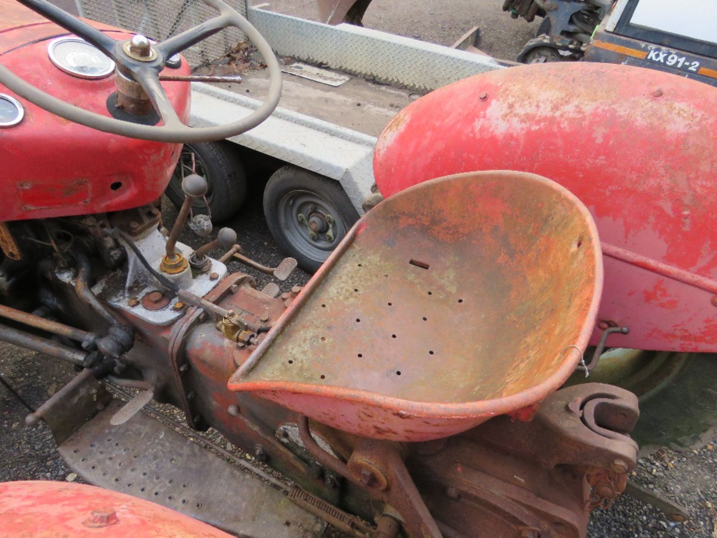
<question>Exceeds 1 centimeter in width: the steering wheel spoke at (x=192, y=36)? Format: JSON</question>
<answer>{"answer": true}</answer>
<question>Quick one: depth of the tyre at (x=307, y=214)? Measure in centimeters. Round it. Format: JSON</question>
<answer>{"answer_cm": 202}</answer>
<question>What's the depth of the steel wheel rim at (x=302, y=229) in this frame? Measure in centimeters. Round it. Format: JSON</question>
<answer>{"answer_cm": 207}</answer>
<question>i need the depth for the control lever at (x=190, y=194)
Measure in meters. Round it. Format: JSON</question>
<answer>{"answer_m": 1.20}</answer>
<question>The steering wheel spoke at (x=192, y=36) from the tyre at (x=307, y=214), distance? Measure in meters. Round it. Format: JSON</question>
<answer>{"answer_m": 0.87}</answer>
